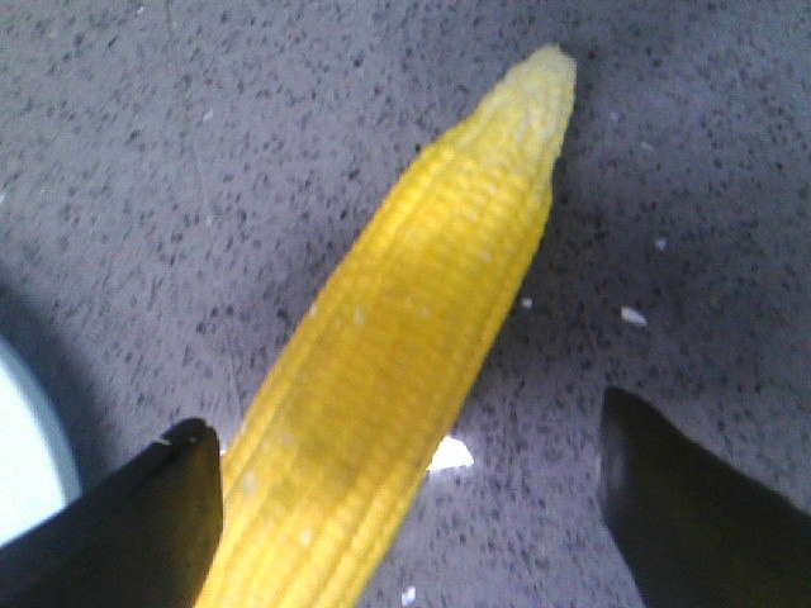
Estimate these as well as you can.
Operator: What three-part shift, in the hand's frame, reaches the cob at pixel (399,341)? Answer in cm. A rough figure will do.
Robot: left by 0 cm, up by 1 cm and forward by 4 cm
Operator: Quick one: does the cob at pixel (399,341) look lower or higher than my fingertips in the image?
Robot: higher
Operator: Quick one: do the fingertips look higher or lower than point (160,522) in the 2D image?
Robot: higher
